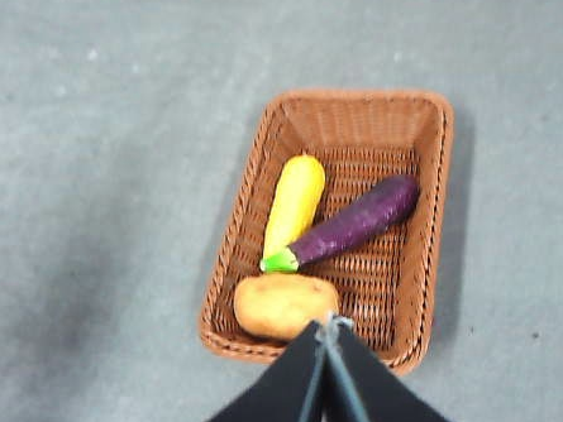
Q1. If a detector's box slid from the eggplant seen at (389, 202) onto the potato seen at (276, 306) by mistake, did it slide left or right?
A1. left

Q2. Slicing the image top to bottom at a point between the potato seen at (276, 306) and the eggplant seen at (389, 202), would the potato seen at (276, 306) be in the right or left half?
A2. left

